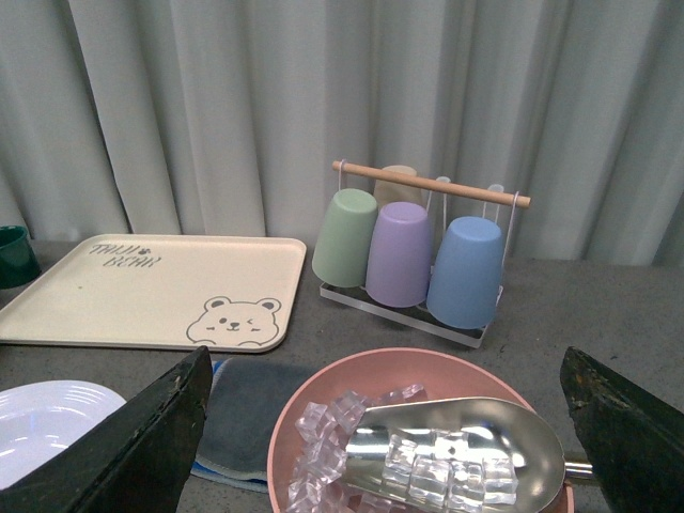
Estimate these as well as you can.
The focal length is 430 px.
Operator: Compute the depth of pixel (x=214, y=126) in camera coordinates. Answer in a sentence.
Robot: Relative to the camera, pixel (x=214, y=126) sits at a depth of 60.9 cm.
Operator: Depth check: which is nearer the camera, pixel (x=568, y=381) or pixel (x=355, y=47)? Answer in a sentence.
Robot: Between pixel (x=568, y=381) and pixel (x=355, y=47), the one that comes first in depth is pixel (x=568, y=381).
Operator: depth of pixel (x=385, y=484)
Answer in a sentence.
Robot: Looking through the camera, pixel (x=385, y=484) is about 29.1 cm away.
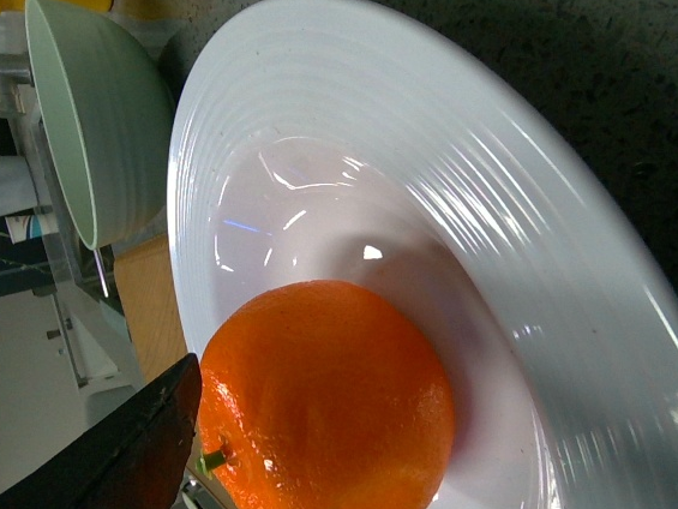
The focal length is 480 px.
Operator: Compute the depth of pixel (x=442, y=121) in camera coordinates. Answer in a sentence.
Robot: Relative to the camera, pixel (x=442, y=121) sits at a depth of 7.6 cm.
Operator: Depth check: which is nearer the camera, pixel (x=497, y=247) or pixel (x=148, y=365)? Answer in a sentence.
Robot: Between pixel (x=497, y=247) and pixel (x=148, y=365), the one that comes first in depth is pixel (x=497, y=247).
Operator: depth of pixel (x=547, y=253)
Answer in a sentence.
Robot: Looking through the camera, pixel (x=547, y=253) is about 6.6 cm away.
